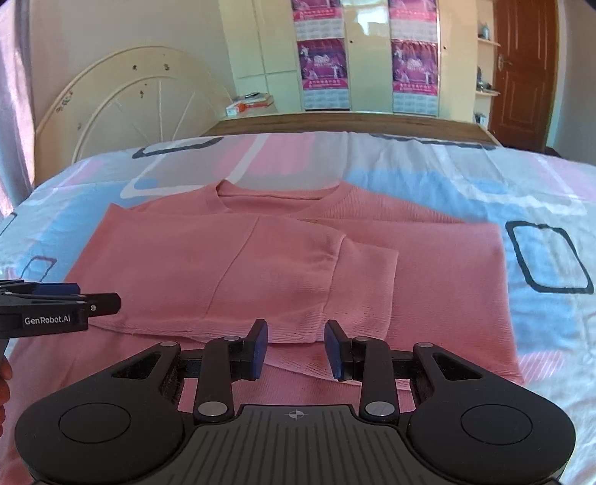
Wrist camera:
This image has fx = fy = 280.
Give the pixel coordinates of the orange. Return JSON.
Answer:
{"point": null}
Find a bed and give the pixel. Return JSON.
Answer:
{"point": [468, 177]}
Estimate the distance between the camera and point 198,84. Measure in metres. A rough figure will do. Return JSON.
Answer:
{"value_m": 1.7}
Which is closest to the camera between point 228,315 and point 524,141? Return JSON.
Answer:
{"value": "point 228,315"}
